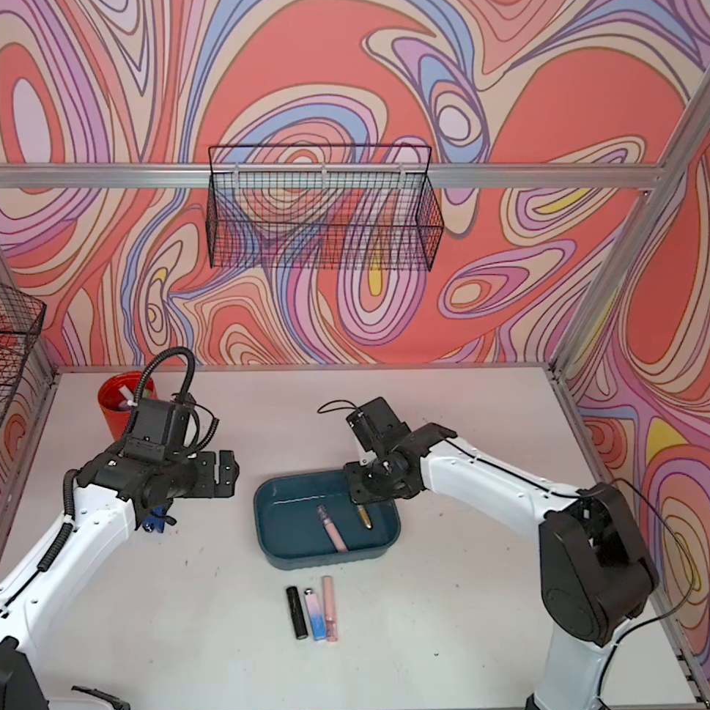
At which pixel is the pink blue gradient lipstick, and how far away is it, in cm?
(317, 618), 85.7 cm
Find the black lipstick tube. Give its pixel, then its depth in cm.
(298, 618), 85.8 cm
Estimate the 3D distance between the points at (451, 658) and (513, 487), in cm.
41.0
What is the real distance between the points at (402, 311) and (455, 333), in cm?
14.1
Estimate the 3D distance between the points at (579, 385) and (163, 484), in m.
1.013
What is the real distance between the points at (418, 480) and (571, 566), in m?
0.213
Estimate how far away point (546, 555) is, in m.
0.502
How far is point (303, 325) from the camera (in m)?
1.188
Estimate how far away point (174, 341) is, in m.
1.211
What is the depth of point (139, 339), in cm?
120.6
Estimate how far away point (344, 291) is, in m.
1.121
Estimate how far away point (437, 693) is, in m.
0.828
